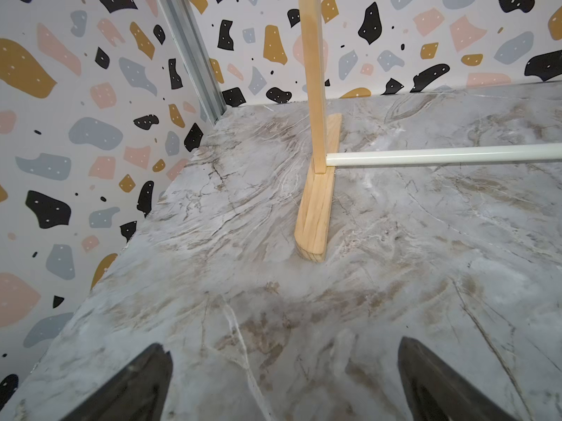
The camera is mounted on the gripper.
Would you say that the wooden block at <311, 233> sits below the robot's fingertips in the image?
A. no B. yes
A. no
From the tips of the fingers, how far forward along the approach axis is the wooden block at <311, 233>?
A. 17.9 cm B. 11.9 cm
B. 11.9 cm
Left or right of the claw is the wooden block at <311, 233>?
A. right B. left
A. right
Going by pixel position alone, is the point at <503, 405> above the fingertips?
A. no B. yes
A. no
